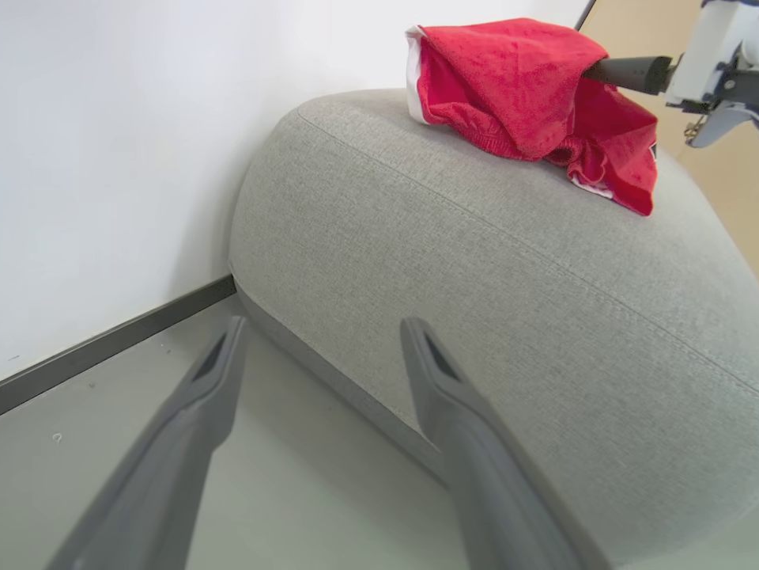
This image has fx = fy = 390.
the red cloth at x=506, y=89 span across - 4.5 inches
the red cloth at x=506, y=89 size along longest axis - 8.7 inches
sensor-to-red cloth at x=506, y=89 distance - 12.7 inches
